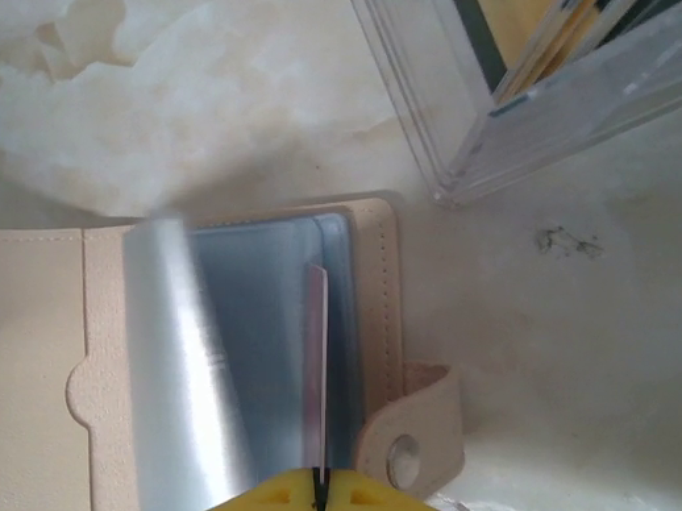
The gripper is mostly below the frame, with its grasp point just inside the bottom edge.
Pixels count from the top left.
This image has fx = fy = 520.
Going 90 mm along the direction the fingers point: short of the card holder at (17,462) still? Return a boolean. False
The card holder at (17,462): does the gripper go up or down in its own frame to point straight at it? down
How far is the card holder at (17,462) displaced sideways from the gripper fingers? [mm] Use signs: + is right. -93
